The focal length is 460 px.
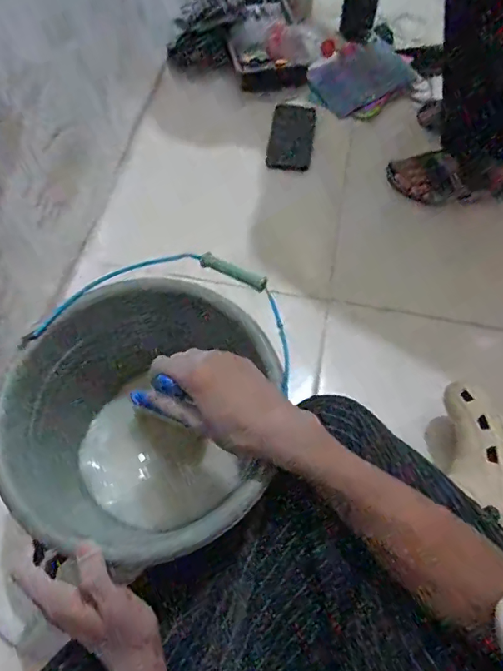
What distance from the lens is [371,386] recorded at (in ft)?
2.212

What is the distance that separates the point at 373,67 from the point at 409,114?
184 millimetres

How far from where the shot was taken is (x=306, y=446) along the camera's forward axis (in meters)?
0.397

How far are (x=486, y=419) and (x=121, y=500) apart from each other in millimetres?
424

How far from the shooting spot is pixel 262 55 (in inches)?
38.84

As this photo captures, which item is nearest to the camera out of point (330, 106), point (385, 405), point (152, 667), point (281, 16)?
point (152, 667)

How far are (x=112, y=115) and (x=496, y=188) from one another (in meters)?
0.659

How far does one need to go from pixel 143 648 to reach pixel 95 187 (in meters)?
0.637

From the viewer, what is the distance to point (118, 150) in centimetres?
80.8

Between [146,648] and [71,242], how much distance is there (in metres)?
0.542

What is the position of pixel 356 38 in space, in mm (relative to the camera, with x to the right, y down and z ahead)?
(244, -687, 1068)

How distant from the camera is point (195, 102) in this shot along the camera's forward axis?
0.948m

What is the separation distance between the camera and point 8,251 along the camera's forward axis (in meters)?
0.564

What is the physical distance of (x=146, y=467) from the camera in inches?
21.53

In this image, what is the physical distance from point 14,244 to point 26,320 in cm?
10.5

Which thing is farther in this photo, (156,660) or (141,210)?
(141,210)

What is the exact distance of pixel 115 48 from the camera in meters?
0.759

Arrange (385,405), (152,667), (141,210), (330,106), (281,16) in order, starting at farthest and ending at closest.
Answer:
(281,16), (330,106), (141,210), (385,405), (152,667)

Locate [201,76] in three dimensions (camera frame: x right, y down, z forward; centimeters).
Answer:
(-10.1, -52.9, 94.2)

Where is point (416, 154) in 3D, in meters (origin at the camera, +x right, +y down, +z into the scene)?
(0.296, -0.325, 0.827)

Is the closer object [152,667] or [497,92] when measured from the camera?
[152,667]

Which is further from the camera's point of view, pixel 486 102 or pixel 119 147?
pixel 119 147

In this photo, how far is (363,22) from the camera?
1.046m
